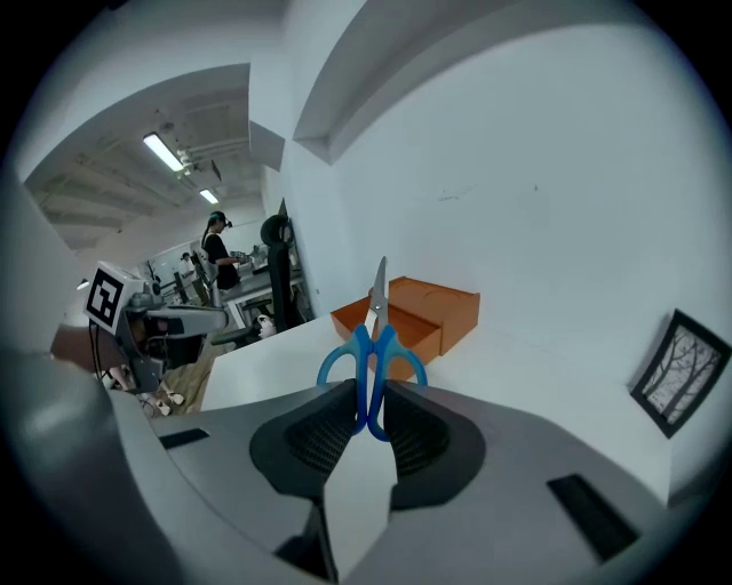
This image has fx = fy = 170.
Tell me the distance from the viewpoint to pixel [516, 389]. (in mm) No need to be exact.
202 millimetres
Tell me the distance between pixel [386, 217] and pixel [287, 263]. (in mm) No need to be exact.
762 millimetres
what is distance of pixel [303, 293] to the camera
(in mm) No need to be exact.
1271 millimetres
